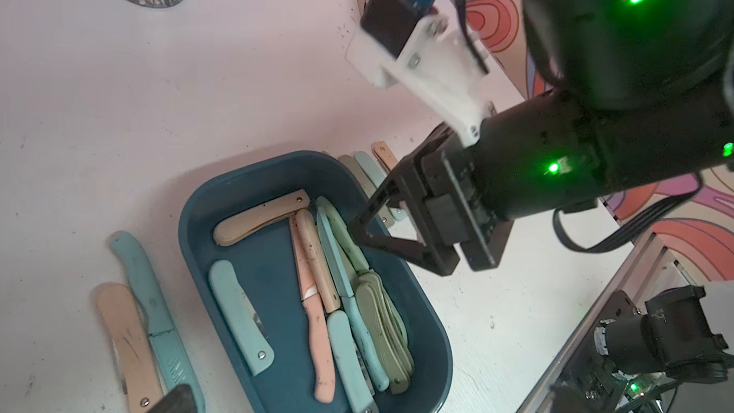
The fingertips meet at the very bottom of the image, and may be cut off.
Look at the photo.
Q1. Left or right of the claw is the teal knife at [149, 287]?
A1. left

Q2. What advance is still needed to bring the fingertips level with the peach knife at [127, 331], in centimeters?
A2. 13.5

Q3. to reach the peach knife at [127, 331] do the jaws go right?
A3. No.

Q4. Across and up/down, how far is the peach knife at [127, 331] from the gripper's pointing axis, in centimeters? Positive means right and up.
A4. (-17.9, -11.2)

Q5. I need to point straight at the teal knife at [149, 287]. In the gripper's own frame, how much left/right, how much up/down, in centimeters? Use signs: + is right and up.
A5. (-17.2, -9.4)

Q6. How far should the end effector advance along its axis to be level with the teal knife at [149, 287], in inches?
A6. 6.3

